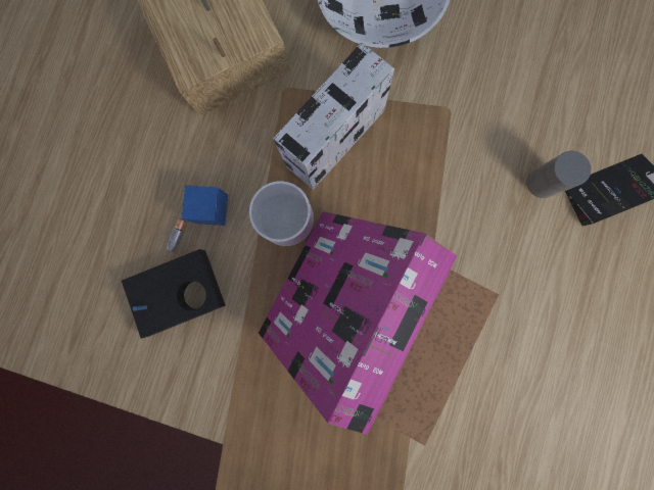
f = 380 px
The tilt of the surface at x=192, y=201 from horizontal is 0 deg.
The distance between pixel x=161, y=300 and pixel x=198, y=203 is 12 centimeters.
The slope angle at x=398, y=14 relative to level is 0 deg.
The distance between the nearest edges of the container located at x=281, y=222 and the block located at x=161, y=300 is 7 centimeters.
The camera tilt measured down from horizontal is 84 deg.
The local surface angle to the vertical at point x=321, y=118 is 90 deg.
